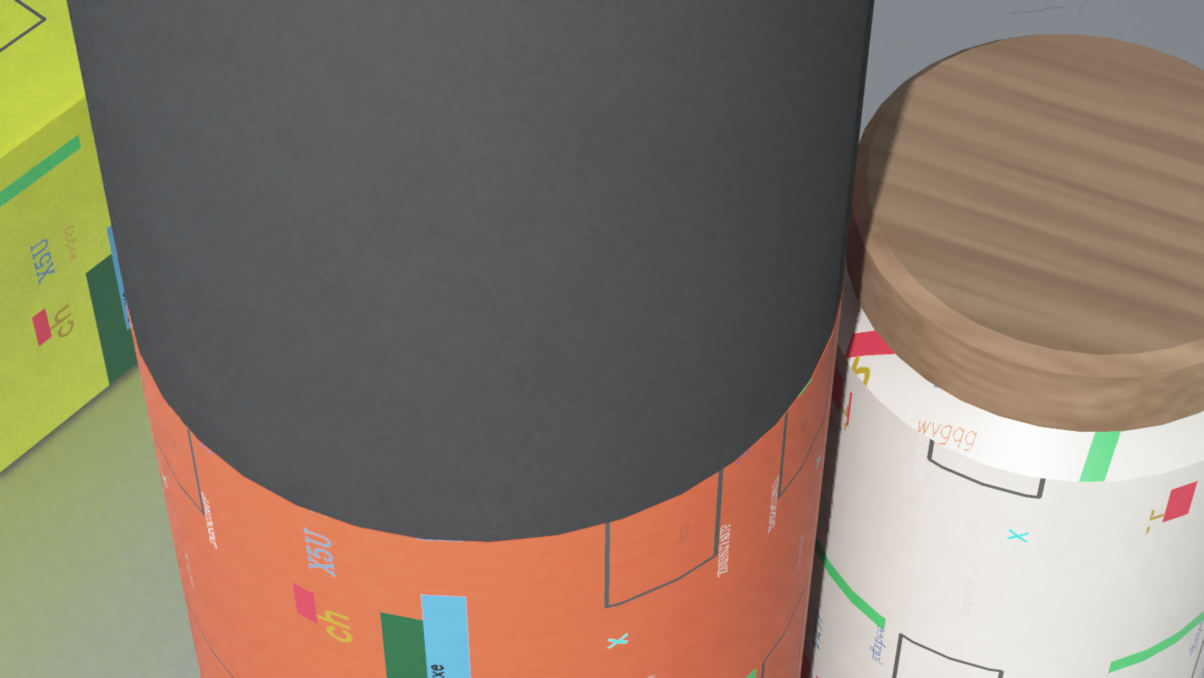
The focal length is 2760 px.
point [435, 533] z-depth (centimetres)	31.0
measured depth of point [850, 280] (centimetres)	36.2
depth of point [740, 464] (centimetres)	32.0
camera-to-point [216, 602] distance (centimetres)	35.0
